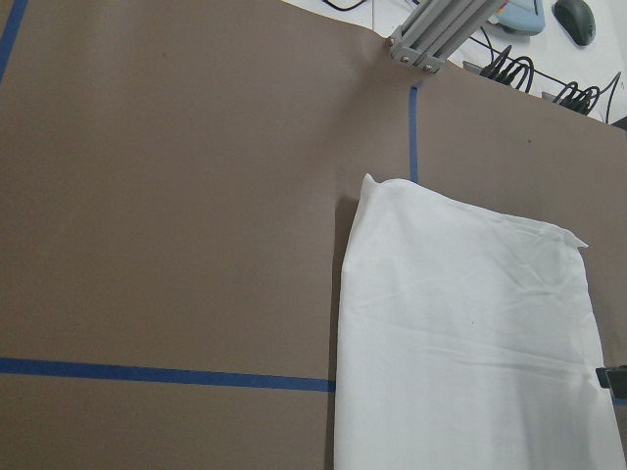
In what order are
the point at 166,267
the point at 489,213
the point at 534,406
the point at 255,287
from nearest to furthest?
the point at 166,267 < the point at 255,287 < the point at 534,406 < the point at 489,213

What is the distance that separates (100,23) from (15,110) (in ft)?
0.370

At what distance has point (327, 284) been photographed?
42.1 centimetres

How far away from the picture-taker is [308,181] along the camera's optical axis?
1.459 feet

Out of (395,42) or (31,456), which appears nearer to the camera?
(31,456)

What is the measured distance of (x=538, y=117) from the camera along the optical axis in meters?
0.624

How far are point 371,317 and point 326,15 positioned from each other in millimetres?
473

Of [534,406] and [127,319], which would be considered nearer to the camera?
[127,319]

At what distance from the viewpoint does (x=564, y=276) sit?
1.792 ft

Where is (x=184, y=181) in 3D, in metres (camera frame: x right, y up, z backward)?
(-0.112, 0.048, -0.393)

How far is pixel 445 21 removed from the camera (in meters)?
0.480

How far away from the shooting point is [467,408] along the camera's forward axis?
0.436 metres

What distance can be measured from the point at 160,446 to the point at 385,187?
0.307 metres

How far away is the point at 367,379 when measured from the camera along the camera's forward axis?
0.402 metres

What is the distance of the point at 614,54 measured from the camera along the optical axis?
38.07 inches

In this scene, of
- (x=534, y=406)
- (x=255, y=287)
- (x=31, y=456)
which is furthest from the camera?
(x=534, y=406)

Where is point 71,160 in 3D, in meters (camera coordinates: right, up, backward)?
(-0.193, 0.062, -0.361)

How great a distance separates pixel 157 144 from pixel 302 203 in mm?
139

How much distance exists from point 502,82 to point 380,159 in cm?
34.3

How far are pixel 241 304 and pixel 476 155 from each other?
347mm

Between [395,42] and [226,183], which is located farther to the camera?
[395,42]

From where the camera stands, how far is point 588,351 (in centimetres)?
52.5

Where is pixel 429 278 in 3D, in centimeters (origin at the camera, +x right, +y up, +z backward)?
(11.8, -4.2, -46.4)
